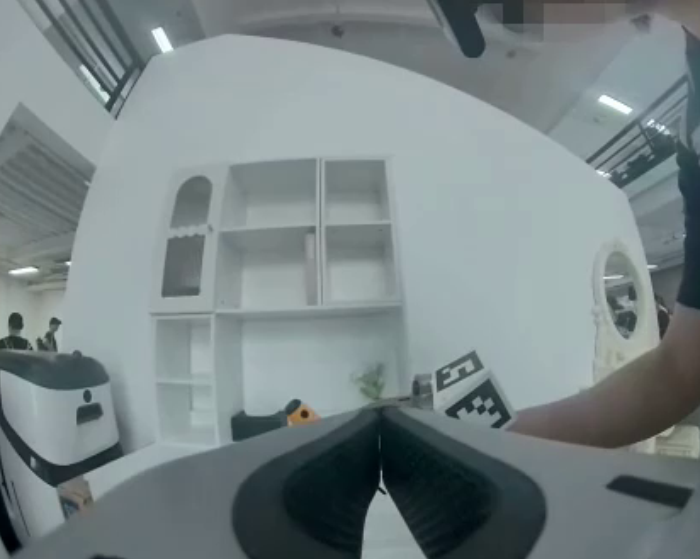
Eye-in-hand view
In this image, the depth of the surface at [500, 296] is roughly 1.2 metres.
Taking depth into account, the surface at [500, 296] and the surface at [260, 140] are 1.6 metres apart.
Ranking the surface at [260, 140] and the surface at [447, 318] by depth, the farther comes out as the surface at [260, 140].
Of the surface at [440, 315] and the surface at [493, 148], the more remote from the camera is the surface at [493, 148].
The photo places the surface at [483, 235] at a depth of 1.2 metres.
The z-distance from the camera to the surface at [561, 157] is 1.4 metres.
